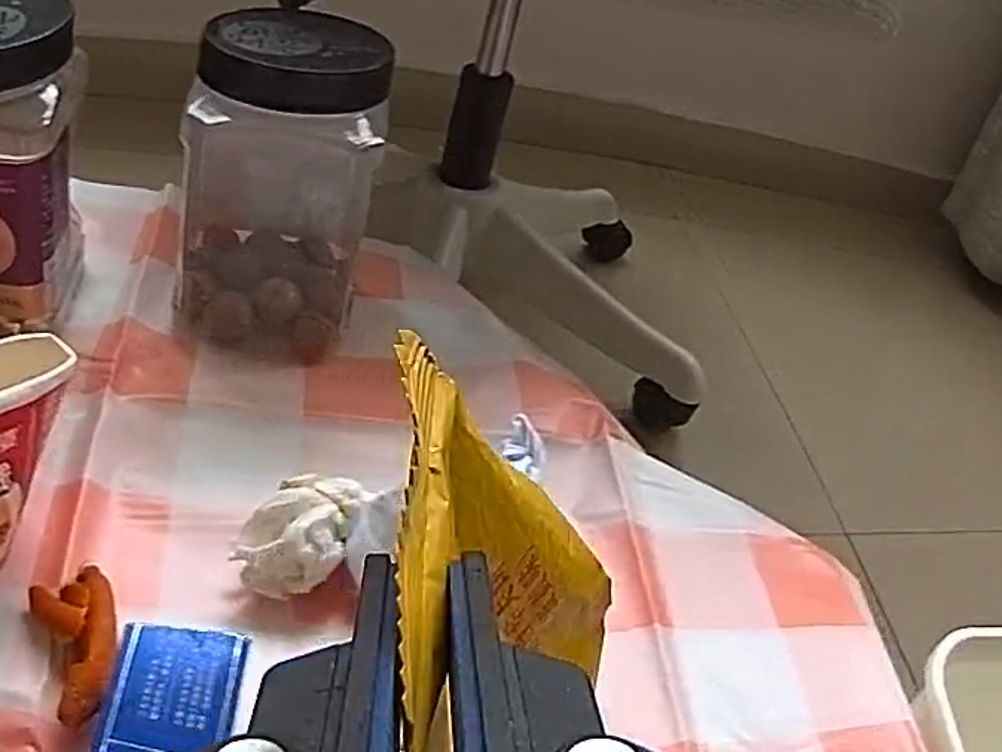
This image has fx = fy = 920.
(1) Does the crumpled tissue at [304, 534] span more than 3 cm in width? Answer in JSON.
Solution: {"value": true}
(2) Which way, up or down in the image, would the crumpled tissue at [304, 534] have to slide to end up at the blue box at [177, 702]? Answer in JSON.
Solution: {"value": "down"}
